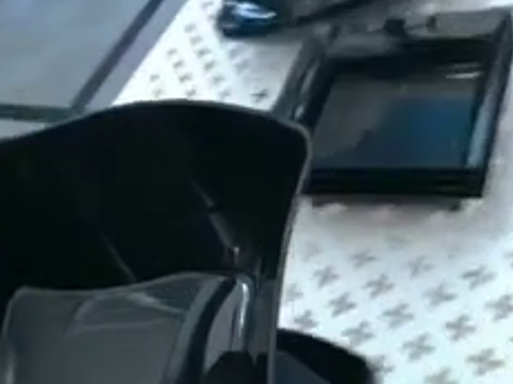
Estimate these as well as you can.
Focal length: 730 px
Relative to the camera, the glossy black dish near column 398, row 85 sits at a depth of 21cm.
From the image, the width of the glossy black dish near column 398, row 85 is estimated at 6cm.
